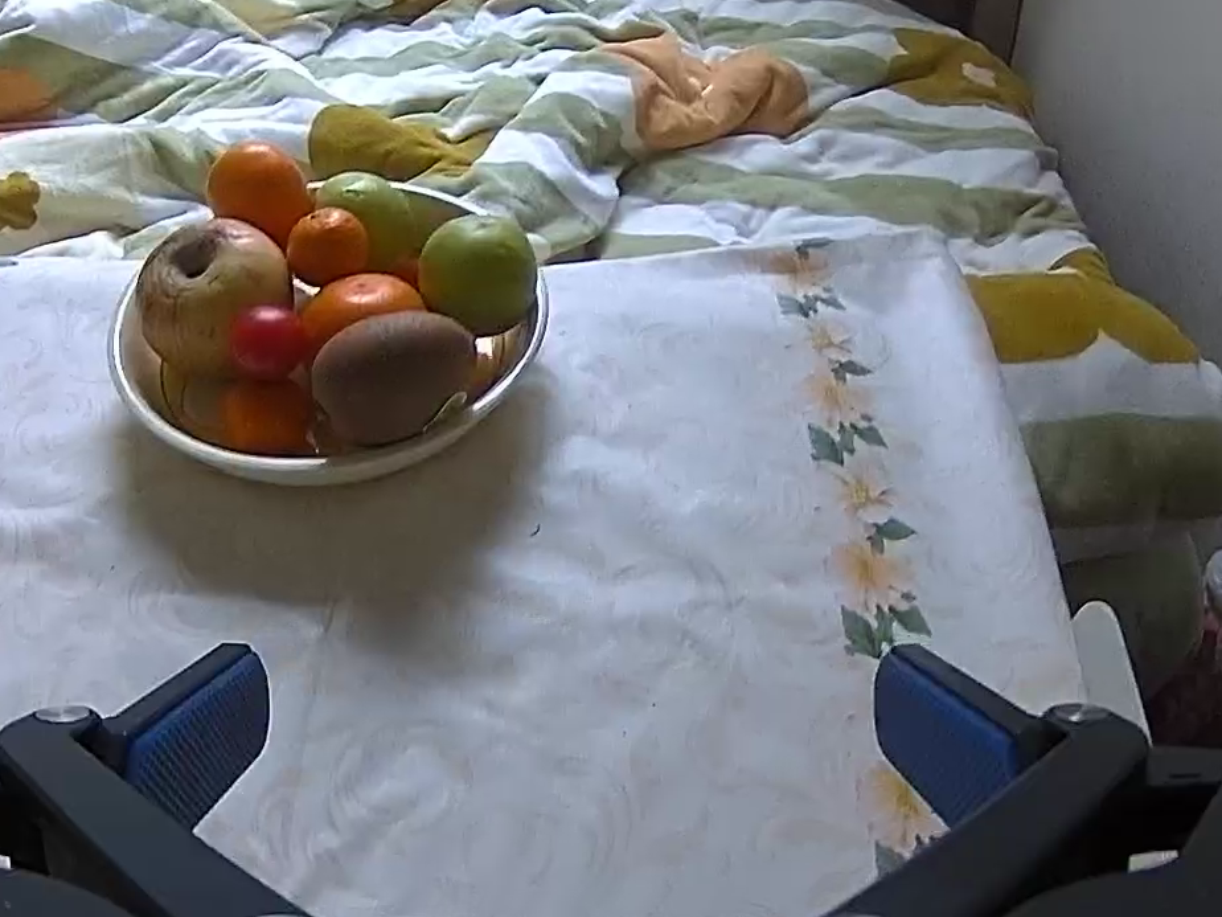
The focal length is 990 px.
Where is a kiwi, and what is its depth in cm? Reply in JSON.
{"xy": [385, 376], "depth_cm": 35.2}
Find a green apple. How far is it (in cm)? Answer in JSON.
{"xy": [472, 262], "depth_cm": 40.3}
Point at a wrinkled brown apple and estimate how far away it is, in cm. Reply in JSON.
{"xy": [216, 267], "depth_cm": 38.7}
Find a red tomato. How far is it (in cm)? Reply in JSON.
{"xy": [267, 339], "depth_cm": 37.4}
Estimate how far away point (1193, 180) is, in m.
0.877
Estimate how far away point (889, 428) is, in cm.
43.0
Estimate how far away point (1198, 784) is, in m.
0.075
